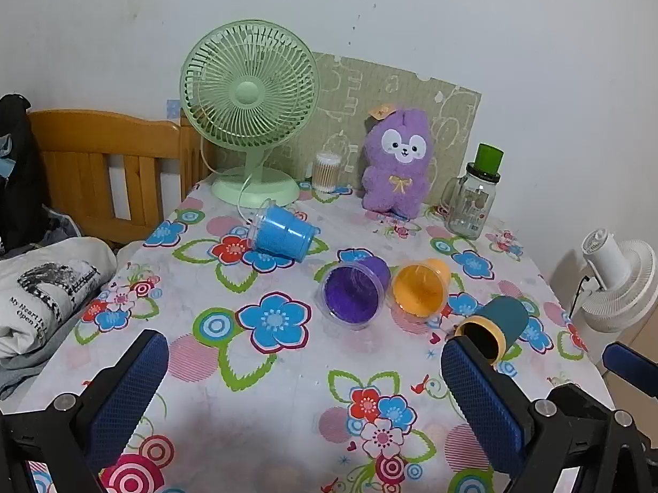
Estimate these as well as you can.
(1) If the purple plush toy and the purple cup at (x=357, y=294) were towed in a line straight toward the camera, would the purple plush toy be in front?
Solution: no
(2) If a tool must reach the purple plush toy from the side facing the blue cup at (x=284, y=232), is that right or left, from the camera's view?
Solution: left
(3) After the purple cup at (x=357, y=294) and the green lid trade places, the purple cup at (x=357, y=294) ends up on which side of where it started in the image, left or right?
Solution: right
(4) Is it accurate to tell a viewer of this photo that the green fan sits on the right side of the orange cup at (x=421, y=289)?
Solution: no
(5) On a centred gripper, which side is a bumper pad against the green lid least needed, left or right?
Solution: left
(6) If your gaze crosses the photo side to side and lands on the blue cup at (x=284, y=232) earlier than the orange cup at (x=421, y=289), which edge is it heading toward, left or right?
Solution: right
